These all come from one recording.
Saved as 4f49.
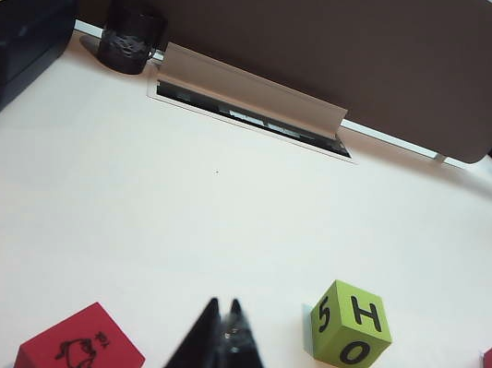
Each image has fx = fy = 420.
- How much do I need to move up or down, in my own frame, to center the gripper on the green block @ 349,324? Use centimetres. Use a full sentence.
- According to the wrist camera, the green block @ 349,324 sits relative to the claw's center line at 22.5 centimetres down.
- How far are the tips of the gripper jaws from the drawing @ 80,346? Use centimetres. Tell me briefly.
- Straight-line range from the fingertips to the drawing @ 80,346: 19.3 centimetres.
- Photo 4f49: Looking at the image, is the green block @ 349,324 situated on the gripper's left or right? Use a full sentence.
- To bring the tool in line with the green block @ 349,324, nudge it right.
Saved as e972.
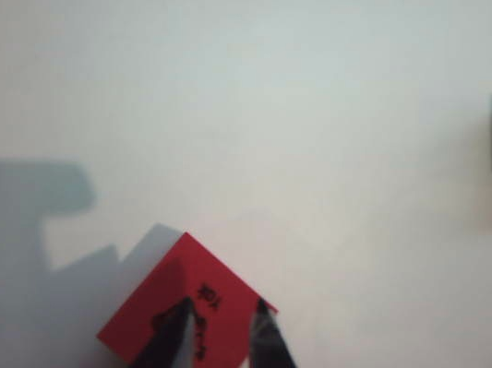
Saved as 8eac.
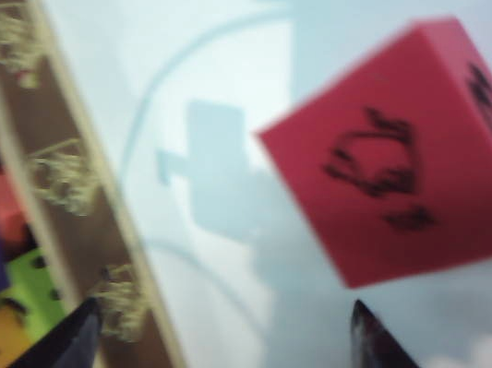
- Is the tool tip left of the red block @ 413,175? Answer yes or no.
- yes
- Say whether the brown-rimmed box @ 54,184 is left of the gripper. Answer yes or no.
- yes
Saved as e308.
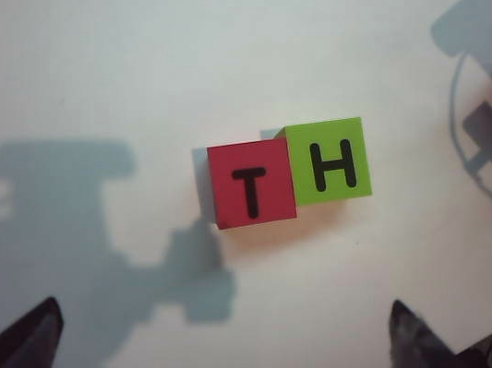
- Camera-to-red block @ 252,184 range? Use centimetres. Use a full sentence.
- The distance from the camera to the red block @ 252,184 is 25.4 centimetres.
